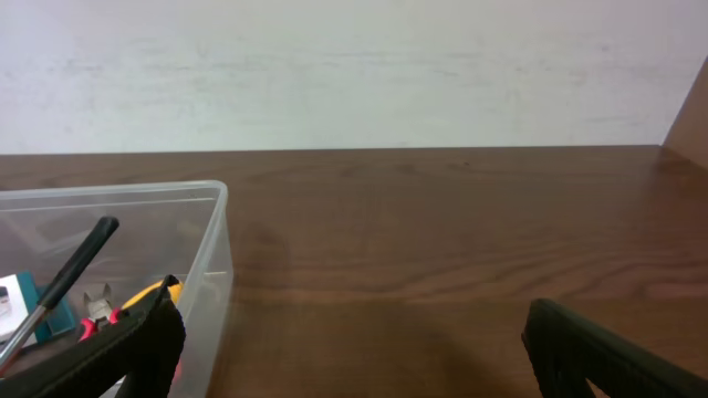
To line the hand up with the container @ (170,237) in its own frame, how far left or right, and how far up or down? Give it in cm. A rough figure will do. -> It's 17 cm left and 10 cm down in the gripper's frame.
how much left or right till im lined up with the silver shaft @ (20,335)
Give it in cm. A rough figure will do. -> About 24 cm left.
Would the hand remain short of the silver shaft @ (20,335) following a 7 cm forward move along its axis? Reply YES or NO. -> YES
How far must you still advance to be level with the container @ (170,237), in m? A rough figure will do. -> Still 0.22 m.
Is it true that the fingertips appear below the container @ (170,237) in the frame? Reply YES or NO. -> YES.
